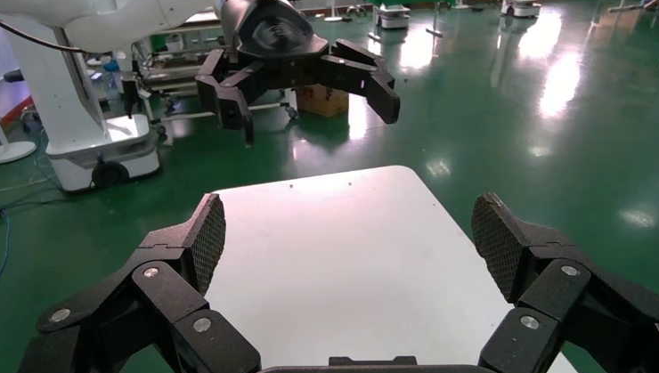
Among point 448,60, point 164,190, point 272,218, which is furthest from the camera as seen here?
point 448,60

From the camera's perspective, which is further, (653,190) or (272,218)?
(653,190)

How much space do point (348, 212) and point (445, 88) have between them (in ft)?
9.655

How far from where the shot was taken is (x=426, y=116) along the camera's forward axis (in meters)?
2.990

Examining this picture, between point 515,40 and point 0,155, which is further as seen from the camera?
point 515,40

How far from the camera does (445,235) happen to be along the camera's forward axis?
85.1 centimetres

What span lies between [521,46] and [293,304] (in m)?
5.099

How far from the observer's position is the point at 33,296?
5.139 ft

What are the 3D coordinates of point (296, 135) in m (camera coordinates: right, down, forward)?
(-0.234, -0.361, 2.762)

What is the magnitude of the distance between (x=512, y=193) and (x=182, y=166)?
1.955 m

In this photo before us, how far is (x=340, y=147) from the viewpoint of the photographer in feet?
8.464

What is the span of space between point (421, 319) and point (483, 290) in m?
0.136

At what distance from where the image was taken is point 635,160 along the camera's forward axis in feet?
7.761

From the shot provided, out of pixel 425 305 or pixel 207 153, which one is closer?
pixel 425 305

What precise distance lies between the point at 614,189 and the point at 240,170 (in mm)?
2107

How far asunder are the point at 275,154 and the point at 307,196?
1.573 m

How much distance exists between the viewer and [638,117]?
9.491 ft

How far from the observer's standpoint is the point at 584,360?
1255 mm

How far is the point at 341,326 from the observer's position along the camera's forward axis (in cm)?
66.8

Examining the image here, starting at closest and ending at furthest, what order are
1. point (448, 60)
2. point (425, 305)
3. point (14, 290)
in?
1. point (425, 305)
2. point (14, 290)
3. point (448, 60)

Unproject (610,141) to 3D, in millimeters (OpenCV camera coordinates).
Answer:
(1854, -300, 2584)

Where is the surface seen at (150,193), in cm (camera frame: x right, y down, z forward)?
(-103.1, 4.1, 220.1)

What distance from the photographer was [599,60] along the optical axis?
420.2cm
